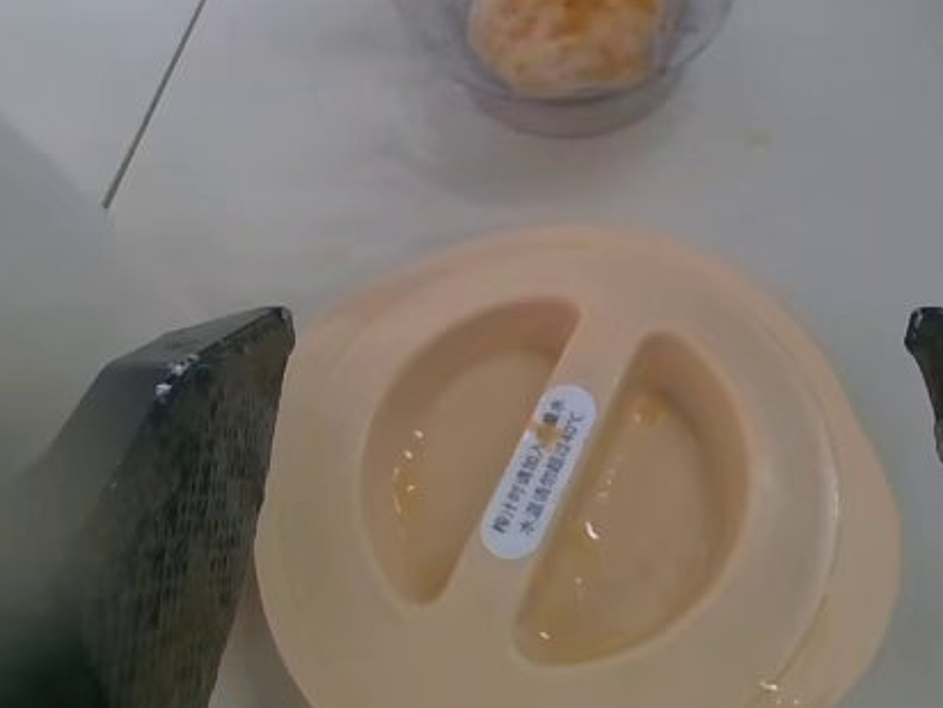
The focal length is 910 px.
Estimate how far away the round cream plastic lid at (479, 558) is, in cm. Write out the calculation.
Real size ≈ 12.1 cm
Endpoints: (278, 640), (849, 410)
Size in the image = √((849 - 278)² + (640 - 410)²) = 616 px
Distance from the camera = focal length · real size / size in the image = 910 · 12.1 / 616 = 17.9 cm
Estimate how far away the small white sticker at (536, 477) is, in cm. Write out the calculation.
Real size ≈ 3.8 cm
Endpoints: (499, 557), (580, 387)
Size in the image = √((580 - 499)² + (557 - 387)²) = 188 px
Distance from the camera = focal length · real size / size in the image = 910 · 3.8 / 188 = 18.4 cm
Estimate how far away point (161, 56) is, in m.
0.313
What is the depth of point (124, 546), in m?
0.060
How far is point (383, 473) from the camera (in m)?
0.189
